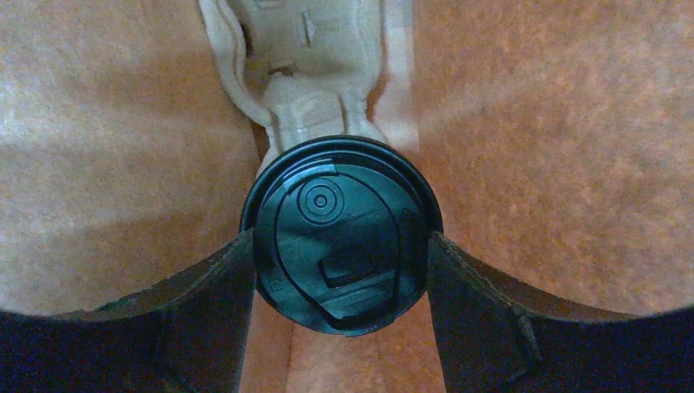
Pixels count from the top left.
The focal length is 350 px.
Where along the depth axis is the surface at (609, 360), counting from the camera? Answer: Around 3.6 cm
